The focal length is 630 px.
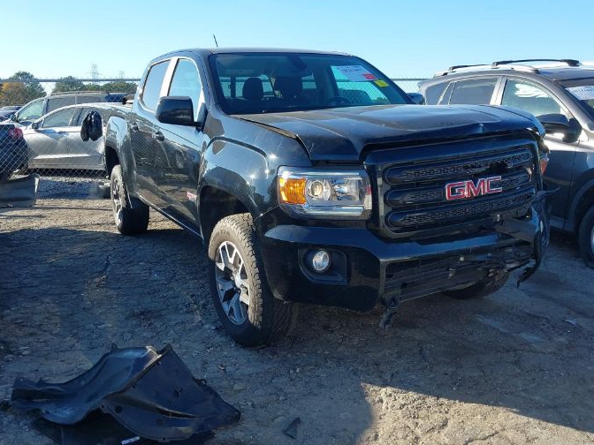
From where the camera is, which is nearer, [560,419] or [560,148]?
[560,419]

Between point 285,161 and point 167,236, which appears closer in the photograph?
point 285,161

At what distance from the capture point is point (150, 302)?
4.88 m

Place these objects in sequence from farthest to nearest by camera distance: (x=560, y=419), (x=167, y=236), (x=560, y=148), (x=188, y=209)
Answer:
(x=167, y=236) > (x=560, y=148) > (x=188, y=209) > (x=560, y=419)

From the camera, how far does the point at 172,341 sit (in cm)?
414

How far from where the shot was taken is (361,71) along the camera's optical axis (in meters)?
5.27

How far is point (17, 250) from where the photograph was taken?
6.54 metres

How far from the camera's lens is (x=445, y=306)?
186 inches

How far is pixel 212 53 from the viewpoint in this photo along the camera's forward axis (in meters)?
4.89

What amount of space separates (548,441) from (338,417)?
1010 mm

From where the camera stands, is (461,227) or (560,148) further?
(560,148)

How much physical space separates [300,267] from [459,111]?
1.51 m

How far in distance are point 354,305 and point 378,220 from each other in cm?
48

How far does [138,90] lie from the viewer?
6.20m

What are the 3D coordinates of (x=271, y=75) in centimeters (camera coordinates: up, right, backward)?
(112, -19, -478)

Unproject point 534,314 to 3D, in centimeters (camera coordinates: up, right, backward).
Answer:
(-67, 173, -462)

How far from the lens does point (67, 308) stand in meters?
4.77

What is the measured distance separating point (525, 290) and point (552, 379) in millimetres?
1648

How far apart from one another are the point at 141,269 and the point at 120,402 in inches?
113

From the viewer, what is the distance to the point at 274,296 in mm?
3568

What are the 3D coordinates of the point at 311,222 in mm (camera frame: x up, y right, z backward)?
(3, 78, -3357)

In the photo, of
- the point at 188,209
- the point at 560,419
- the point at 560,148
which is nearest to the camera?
the point at 560,419

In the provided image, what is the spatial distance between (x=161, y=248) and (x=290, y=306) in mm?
3060
